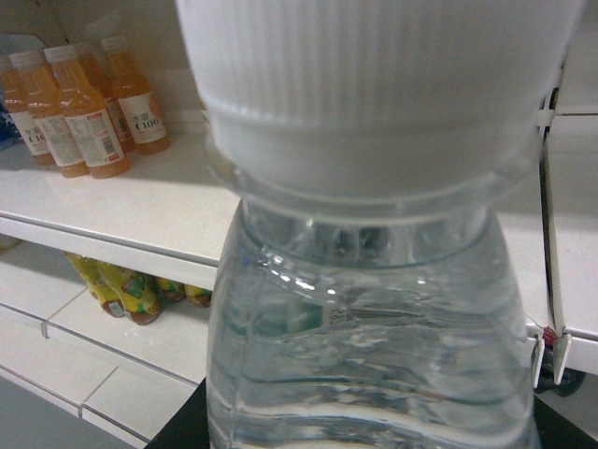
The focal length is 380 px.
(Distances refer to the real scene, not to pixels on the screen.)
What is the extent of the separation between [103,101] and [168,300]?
1.335ft

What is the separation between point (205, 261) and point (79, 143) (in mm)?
370

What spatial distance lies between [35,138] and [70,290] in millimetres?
373

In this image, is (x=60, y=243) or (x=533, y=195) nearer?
(x=533, y=195)

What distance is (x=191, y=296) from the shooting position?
0.74 m

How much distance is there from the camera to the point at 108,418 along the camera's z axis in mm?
878

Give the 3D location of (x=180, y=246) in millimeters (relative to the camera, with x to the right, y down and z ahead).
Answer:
(-140, 15, 409)

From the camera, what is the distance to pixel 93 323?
780 mm

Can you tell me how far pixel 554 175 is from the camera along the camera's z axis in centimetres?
42.0

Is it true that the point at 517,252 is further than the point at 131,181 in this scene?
No

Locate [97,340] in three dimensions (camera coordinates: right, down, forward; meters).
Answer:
(-0.420, 0.216, 0.738)

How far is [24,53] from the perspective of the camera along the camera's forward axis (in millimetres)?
557

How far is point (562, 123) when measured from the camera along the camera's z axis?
481 millimetres

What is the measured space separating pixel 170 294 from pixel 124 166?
28.1 centimetres

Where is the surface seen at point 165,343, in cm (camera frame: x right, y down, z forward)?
(-26.9, 21.0, 70.3)

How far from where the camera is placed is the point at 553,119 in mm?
483

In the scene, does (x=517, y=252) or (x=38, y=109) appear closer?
(x=517, y=252)

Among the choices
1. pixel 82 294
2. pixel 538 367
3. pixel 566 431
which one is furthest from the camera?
pixel 82 294

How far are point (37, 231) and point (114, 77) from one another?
0.29 m

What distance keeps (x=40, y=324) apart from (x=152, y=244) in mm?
604

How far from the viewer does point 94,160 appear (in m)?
0.60

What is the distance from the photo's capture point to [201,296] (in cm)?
74.0

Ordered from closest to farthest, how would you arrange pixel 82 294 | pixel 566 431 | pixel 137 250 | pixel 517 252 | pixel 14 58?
pixel 566 431, pixel 517 252, pixel 137 250, pixel 14 58, pixel 82 294
